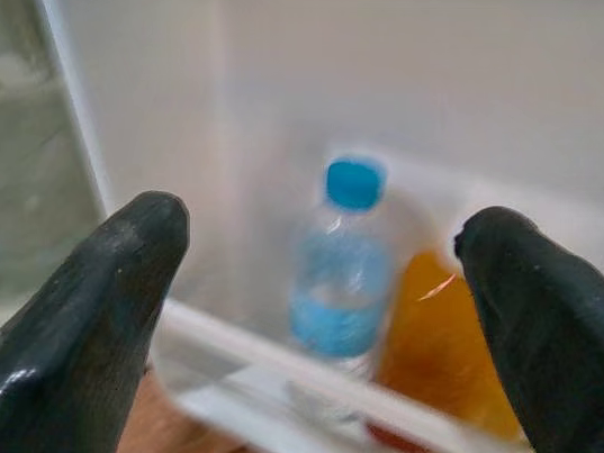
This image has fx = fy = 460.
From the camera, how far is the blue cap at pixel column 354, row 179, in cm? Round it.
21cm
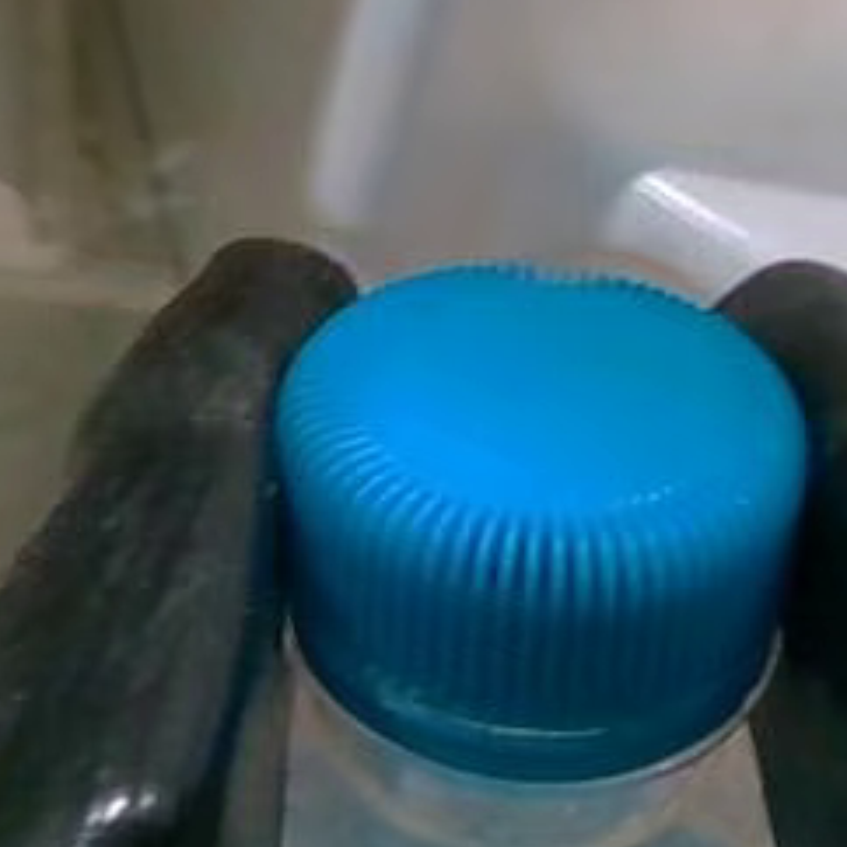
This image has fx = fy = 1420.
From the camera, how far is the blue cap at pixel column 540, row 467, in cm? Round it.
7cm
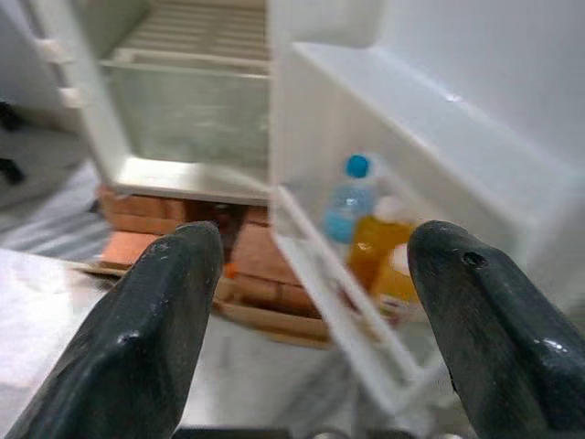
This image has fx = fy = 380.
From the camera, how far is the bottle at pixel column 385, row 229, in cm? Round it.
40cm
